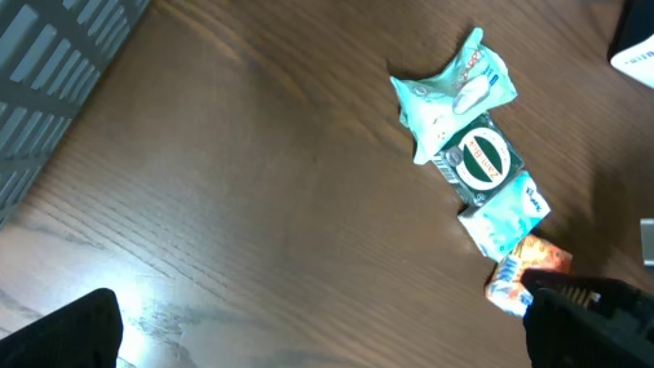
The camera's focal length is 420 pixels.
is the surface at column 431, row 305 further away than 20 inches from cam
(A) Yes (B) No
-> (B)
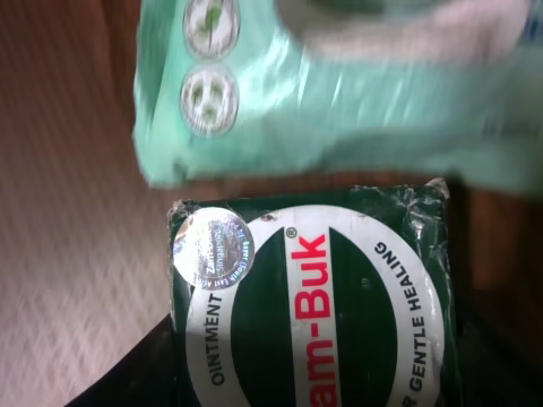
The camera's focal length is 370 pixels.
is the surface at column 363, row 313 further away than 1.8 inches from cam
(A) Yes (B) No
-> (A)
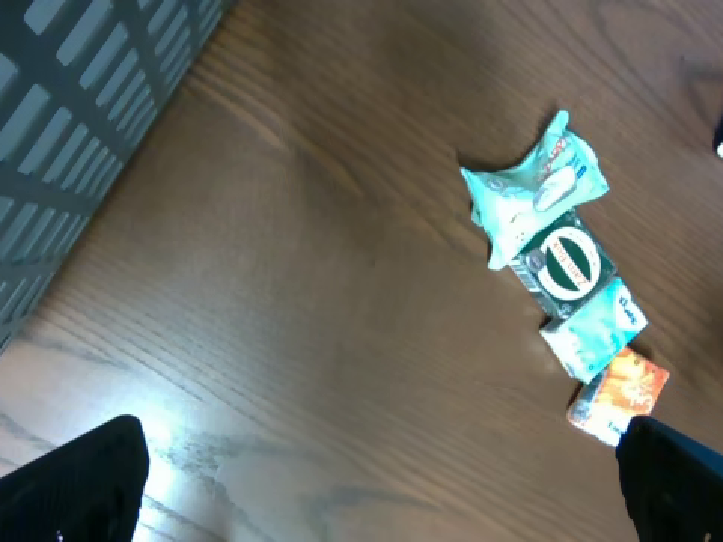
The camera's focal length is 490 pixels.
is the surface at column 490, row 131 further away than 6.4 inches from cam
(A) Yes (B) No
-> (A)
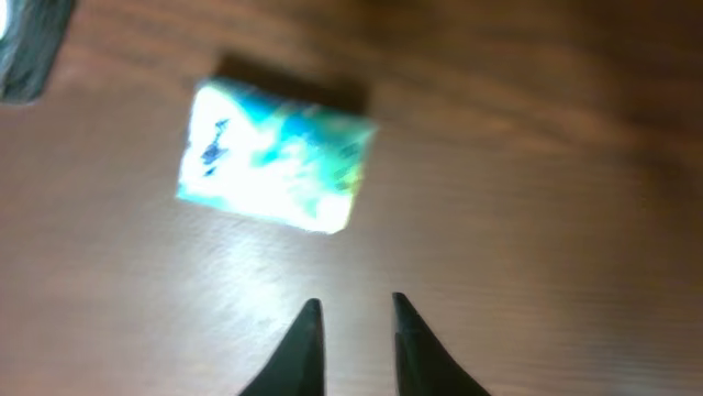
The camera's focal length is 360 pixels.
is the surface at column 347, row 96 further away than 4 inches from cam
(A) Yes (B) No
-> (A)
